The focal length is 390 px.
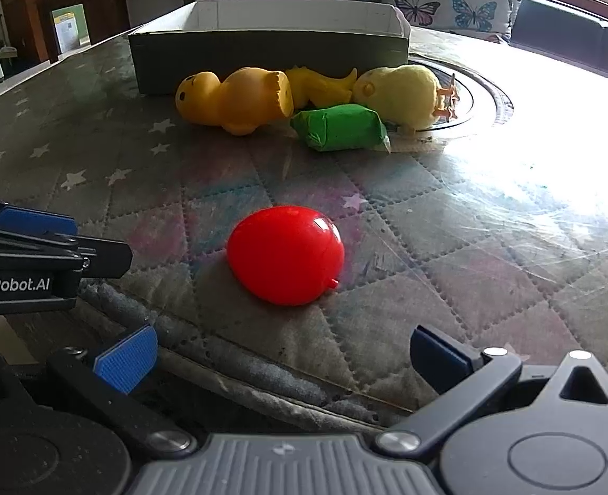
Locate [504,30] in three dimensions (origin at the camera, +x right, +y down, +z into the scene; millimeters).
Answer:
(877, -914, 1331)

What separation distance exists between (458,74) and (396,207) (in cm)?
30.9

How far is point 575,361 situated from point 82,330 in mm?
212

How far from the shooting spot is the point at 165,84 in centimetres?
36.4

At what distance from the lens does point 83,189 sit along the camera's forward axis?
10.11 inches

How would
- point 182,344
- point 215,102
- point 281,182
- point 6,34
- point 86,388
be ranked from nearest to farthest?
point 86,388 < point 182,344 < point 281,182 < point 215,102 < point 6,34

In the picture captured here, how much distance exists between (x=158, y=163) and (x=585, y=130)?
431 mm

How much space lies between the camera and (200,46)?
329 mm

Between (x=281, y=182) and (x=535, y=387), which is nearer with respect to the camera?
(x=535, y=387)

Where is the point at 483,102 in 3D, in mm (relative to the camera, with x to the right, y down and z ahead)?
(196, -155, 373)

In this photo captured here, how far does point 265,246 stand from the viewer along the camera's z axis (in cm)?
18.3

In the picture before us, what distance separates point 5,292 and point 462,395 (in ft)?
0.395

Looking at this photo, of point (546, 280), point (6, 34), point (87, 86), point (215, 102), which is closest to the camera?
point (546, 280)

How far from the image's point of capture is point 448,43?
54.3 centimetres

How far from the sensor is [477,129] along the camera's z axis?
1.064ft

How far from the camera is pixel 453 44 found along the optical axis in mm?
542

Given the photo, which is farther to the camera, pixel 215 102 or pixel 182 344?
pixel 215 102

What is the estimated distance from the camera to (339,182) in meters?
0.257

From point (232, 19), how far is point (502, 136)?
38.5 cm

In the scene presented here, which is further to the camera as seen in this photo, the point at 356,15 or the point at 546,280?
the point at 356,15

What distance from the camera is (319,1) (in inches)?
17.34

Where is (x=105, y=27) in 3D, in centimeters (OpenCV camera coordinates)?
(-157.1, -174.7, 247.7)

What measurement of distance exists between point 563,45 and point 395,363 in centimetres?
198.0
